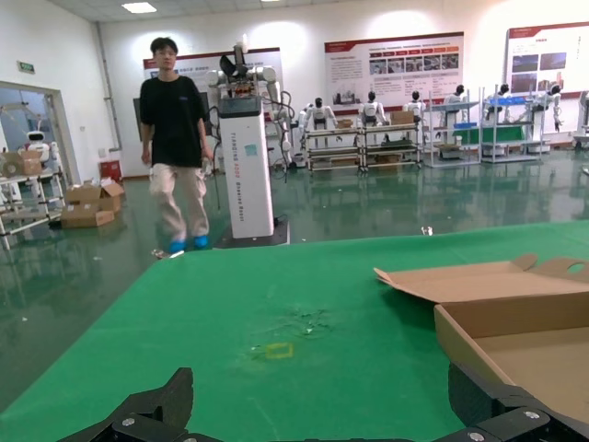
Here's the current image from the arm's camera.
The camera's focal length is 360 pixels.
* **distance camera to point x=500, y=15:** 6.14 m
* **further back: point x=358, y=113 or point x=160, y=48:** Point x=358, y=113
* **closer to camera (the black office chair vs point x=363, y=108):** Not found
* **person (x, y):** x=174, y=137
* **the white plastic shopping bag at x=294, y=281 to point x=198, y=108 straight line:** Can't see any white plastic shopping bag
